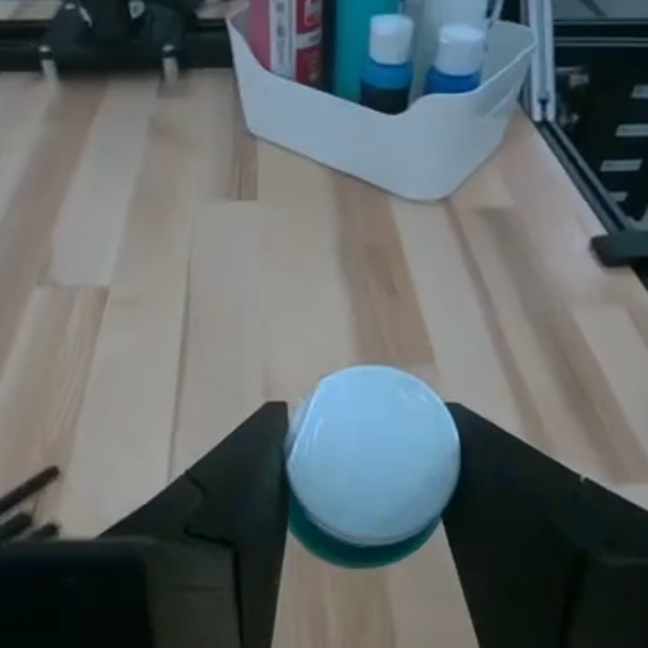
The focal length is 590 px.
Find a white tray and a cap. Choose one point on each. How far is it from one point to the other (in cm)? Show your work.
White tray: pixel (413, 152), depth ≈ 37.6 cm
Cap: pixel (459, 54), depth ≈ 34.9 cm
Gap in the image plane ≈ 5.6 cm
Depth gap = 37.6 − 34.9 = 2.7 cm
Straight-line distance = √(gap in the image plane² + depth gap²) = √(5.6² + 2.7²) = 6.2 cm
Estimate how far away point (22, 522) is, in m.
0.238
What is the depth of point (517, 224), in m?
0.393
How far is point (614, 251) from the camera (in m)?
0.364
